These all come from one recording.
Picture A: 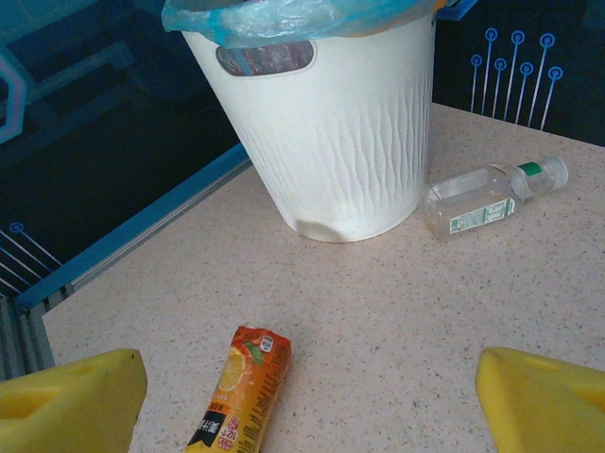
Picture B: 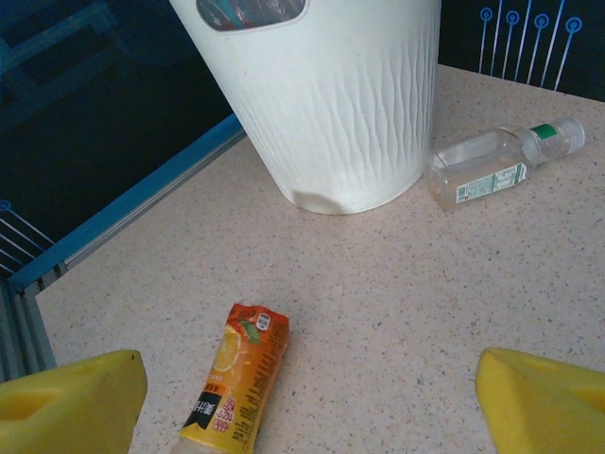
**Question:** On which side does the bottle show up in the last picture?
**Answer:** Right.

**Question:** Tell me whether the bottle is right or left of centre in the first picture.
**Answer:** Right.

